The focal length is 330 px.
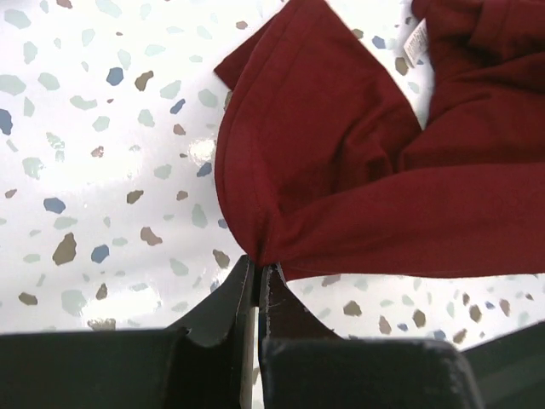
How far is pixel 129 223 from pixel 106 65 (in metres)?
0.13

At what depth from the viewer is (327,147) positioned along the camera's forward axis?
0.30 meters

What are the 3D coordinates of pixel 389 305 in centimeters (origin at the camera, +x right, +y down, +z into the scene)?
(11.2, 9.9, 33.3)

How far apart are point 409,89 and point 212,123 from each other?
201 millimetres

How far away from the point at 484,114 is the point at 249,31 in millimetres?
226

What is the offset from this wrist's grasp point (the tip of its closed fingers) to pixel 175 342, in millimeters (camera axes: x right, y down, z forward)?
(-3, -10, -112)

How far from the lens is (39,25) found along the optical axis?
255mm

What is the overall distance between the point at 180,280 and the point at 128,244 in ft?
0.17

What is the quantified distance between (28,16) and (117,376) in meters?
0.33

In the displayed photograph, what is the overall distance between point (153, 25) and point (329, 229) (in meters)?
0.23

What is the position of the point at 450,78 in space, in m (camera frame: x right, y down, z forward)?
(0.170, -0.127, 0.325)

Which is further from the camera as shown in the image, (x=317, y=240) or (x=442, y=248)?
(x=442, y=248)

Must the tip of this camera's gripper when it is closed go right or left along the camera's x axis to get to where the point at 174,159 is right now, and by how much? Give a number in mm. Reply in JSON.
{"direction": "left", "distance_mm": 79}

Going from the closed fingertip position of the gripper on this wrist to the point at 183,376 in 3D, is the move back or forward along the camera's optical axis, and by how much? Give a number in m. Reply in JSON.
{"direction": "back", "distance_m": 0.109}

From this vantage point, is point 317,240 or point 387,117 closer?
point 317,240

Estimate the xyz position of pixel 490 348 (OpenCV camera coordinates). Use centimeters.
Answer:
(23.5, 15.6, 36.3)

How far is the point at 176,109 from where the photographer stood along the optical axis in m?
0.28

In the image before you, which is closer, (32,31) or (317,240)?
(317,240)

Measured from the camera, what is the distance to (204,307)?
8.8 centimetres

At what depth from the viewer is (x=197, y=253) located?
28.7 centimetres

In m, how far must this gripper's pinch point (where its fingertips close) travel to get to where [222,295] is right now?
0.05

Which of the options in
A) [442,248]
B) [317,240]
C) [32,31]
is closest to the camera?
[317,240]

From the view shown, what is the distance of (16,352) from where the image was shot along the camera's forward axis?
1.25 inches

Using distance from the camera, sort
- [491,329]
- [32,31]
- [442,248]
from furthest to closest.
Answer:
[491,329]
[32,31]
[442,248]

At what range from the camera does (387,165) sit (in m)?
0.29

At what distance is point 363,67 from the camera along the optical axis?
0.31m

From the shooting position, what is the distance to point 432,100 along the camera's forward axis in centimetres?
33.4
